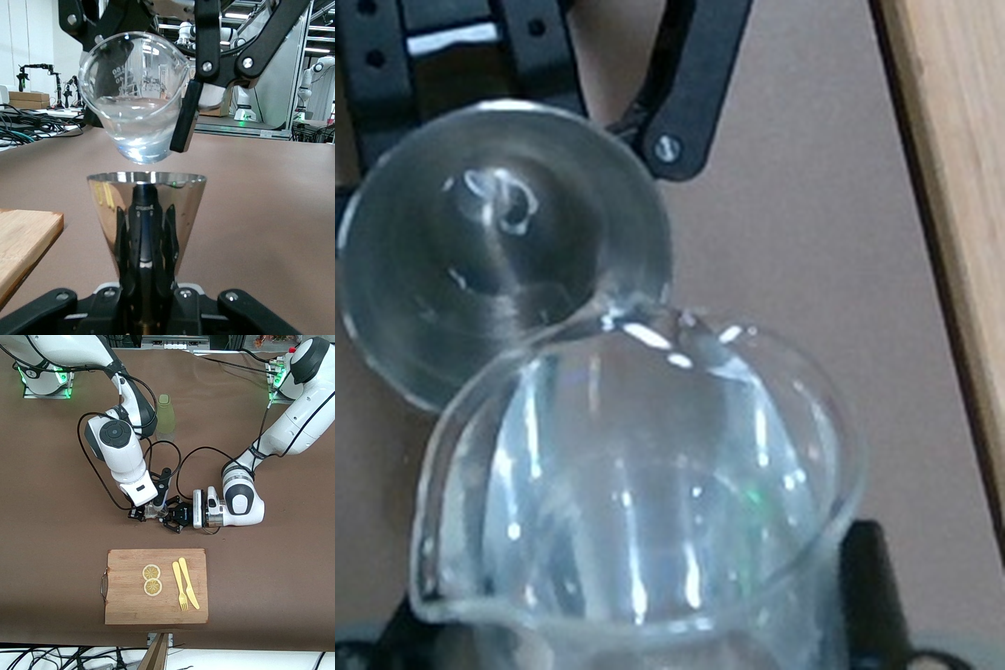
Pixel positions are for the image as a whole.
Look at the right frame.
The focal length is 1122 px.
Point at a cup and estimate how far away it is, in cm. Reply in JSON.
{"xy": [636, 587], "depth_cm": 13.4}
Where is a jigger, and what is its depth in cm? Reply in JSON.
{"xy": [507, 247], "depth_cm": 17.2}
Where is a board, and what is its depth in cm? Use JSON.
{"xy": [971, 200], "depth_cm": 28.2}
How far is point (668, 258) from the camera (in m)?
0.176
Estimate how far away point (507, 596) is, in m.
0.133
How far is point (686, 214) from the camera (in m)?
0.286
